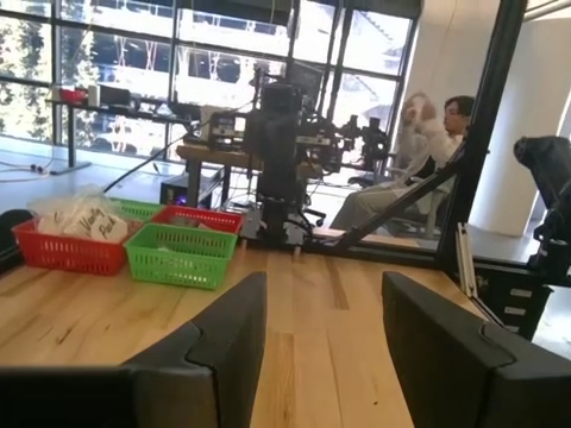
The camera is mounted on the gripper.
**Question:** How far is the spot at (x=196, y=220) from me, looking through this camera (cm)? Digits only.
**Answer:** 76.0

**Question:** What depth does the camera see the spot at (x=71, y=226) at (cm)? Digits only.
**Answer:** 54.5

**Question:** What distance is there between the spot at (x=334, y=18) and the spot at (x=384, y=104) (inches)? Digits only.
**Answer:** 40.1

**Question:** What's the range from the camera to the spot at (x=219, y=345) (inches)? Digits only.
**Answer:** 2.5

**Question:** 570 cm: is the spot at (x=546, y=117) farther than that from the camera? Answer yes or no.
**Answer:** No.

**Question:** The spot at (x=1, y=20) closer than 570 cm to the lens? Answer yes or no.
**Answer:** Yes.

